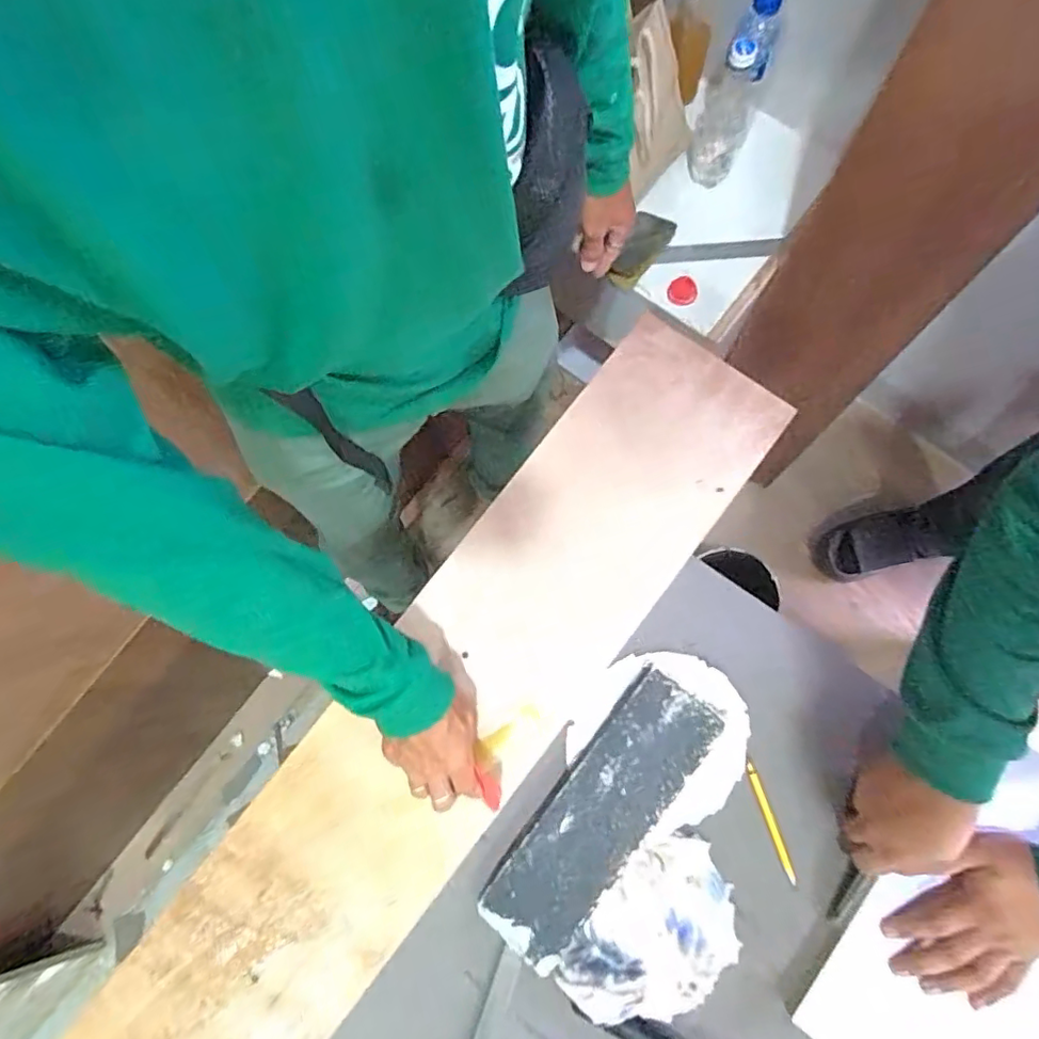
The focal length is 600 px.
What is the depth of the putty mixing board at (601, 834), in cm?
60.5
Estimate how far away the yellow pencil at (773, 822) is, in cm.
61.3
